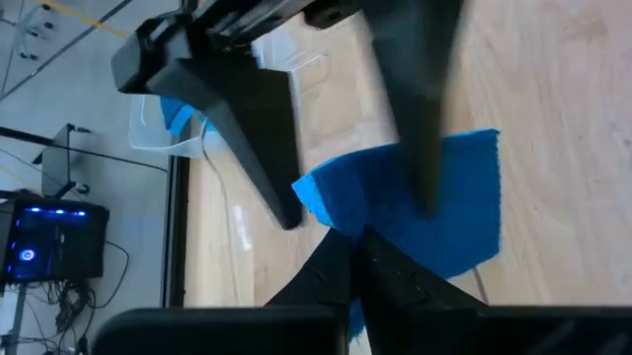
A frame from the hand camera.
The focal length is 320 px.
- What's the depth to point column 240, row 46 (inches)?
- ~5.5 in
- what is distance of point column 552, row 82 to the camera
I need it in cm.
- ~23.3 cm
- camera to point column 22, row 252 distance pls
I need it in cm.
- ~178.5 cm
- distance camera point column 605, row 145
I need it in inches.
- ~8.3 in
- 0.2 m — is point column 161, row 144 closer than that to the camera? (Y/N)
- N
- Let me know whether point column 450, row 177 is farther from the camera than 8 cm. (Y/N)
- Y
